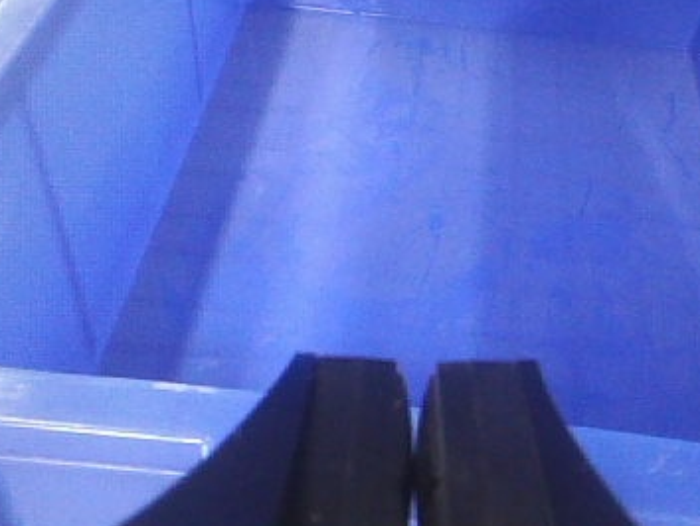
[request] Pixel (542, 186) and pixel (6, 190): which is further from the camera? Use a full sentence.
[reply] In this photo, of pixel (542, 186) and pixel (6, 190), the more distant one is pixel (542, 186).
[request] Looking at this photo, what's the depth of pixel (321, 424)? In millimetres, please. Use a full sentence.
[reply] Relative to the camera, pixel (321, 424) sits at a depth of 107 millimeters.
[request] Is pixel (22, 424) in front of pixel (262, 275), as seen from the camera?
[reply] Yes.
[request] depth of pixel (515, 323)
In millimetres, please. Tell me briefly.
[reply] By my estimate, pixel (515, 323) is 478 millimeters from the camera.
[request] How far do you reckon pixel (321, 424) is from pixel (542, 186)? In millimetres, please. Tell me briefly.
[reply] The distance from pixel (321, 424) to pixel (542, 186) is 460 millimeters.
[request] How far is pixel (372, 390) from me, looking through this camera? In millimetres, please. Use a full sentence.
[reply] Seen from the camera, pixel (372, 390) lies at a depth of 113 millimeters.
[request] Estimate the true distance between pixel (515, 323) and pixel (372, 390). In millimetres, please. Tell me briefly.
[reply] As the crow flies, pixel (515, 323) to pixel (372, 390) is 374 millimeters.
